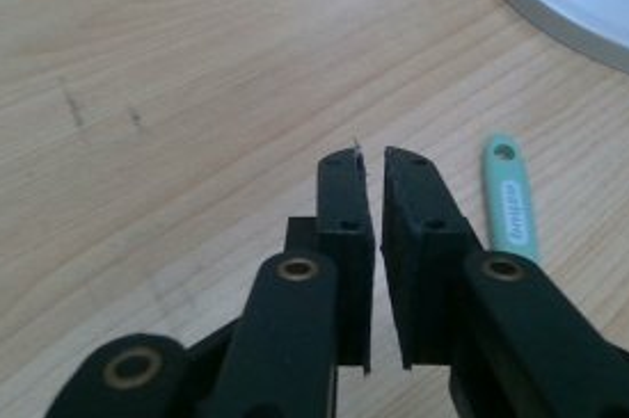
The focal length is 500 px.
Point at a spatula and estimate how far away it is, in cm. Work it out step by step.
Position in the image: (508, 197)
Endpoints: (489, 202), (529, 196)
Apparent span = √((529 - 489)² + (202 - 196)²) = 40 px
True span ≈ 1.4 cm
Depth = focal length · true span / apparent span = 500 · 1.4 / 40 = 17.5 cm
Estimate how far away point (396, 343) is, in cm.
15.6
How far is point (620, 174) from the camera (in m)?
0.18
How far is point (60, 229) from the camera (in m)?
0.18
